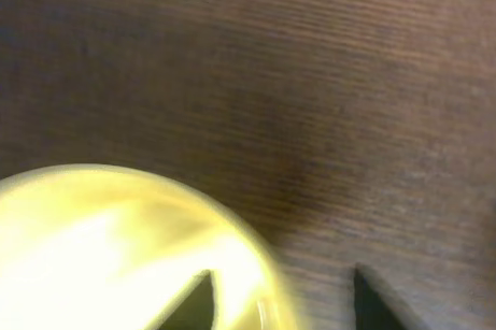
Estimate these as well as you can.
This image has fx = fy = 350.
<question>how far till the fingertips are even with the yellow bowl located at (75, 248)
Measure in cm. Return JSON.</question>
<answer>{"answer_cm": 2.9}</answer>
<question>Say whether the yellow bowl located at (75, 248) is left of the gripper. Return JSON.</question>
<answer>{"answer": true}</answer>
